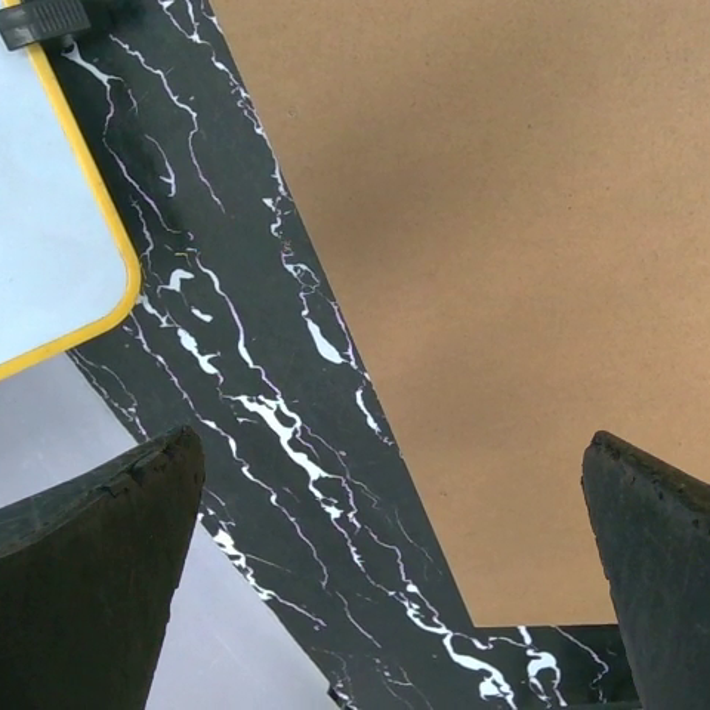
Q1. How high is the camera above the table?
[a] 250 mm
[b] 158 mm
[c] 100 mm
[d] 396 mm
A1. [a] 250 mm

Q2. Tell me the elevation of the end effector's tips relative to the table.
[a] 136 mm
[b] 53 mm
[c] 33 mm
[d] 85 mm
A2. [a] 136 mm

